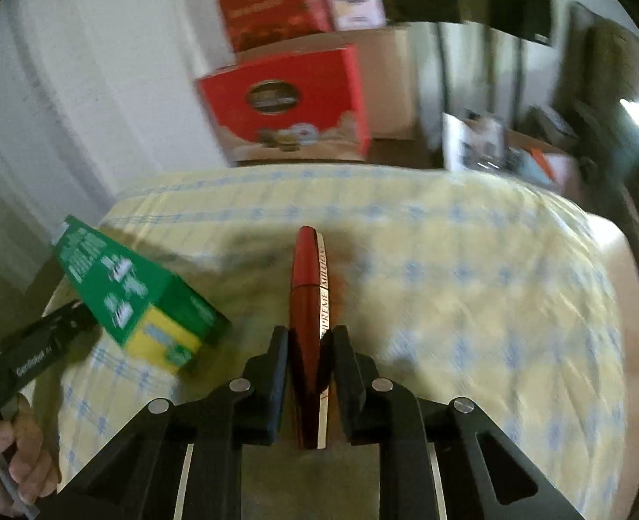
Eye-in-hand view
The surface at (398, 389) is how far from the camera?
about 0.07 m

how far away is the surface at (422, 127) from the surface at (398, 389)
about 0.68 m

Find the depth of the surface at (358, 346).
about 0.12 m

